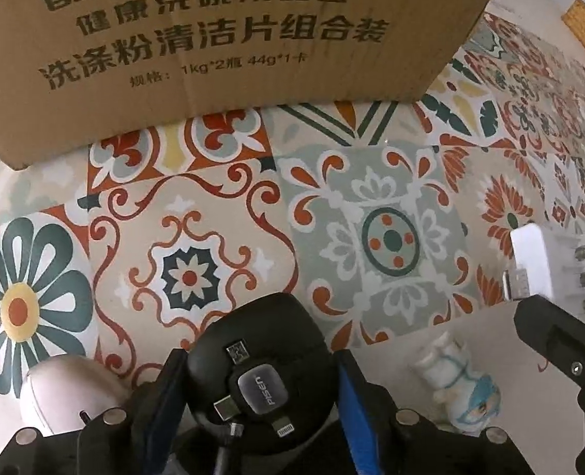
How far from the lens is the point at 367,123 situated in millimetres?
160

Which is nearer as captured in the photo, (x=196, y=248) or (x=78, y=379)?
(x=78, y=379)

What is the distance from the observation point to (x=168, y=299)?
121 mm

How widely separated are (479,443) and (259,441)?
0.069 metres

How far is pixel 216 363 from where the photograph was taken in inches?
3.68

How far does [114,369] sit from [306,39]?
0.516 feet

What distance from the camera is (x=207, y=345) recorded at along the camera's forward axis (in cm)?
9.6

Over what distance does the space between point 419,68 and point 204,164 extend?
117 mm

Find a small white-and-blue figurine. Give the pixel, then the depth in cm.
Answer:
[460, 389], 11.4 cm

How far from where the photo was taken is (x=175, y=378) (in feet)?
0.289

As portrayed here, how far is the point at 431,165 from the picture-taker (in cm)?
15.9

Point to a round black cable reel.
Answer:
[258, 334]

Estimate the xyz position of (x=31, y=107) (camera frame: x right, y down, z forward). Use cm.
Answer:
(-10.4, -5.9, 9.0)

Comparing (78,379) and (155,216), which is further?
(155,216)

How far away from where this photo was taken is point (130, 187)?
132 millimetres

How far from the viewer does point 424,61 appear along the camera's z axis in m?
0.130

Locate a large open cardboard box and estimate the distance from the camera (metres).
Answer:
[213, 28], 0.094 metres

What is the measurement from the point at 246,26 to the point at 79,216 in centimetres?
11.1

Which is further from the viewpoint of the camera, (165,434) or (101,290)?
(101,290)

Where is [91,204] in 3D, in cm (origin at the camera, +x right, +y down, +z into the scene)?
(-9.3, -1.8, 12.8)

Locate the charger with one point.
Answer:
(548, 261)
